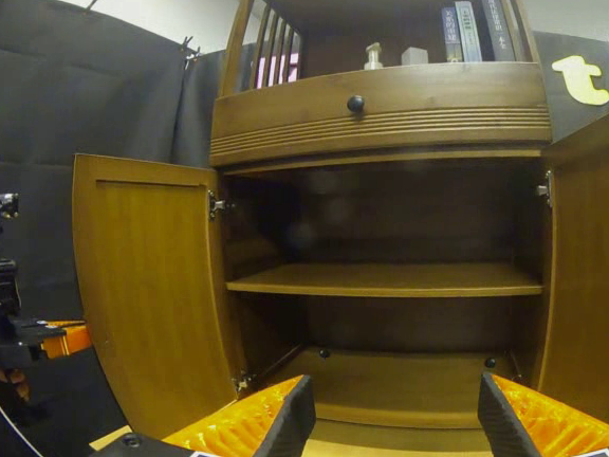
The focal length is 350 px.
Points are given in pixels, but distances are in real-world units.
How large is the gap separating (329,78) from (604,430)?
0.584 metres

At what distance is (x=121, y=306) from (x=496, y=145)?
0.587 metres

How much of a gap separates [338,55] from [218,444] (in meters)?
1.045

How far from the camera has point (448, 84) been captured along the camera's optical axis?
436mm

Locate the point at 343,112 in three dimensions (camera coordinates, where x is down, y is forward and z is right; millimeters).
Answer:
(-205, 502, 52)

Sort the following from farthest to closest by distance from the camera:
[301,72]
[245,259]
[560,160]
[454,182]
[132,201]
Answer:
[301,72] > [454,182] > [245,259] > [132,201] > [560,160]

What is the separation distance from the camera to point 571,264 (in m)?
0.307

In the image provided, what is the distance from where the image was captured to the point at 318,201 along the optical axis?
37.41 inches

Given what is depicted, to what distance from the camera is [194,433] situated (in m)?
0.095

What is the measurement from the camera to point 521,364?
518 millimetres

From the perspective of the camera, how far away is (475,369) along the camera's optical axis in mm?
677

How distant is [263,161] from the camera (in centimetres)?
55.9

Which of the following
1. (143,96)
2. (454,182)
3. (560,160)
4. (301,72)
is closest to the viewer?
(560,160)

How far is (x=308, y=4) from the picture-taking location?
0.741 m

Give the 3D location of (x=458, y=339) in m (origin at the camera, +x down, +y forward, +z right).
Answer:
(0.349, 0.816, 0.408)

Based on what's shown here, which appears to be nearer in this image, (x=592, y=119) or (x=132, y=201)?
(x=132, y=201)

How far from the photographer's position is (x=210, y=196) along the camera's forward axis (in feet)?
1.956

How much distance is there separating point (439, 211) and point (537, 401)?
0.794m

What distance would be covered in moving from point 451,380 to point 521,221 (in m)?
0.438

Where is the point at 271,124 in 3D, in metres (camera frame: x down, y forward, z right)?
(-0.197, 0.551, -0.064)

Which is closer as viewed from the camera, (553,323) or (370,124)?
(553,323)

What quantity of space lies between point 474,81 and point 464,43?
230 millimetres

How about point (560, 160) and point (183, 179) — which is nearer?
point (560, 160)
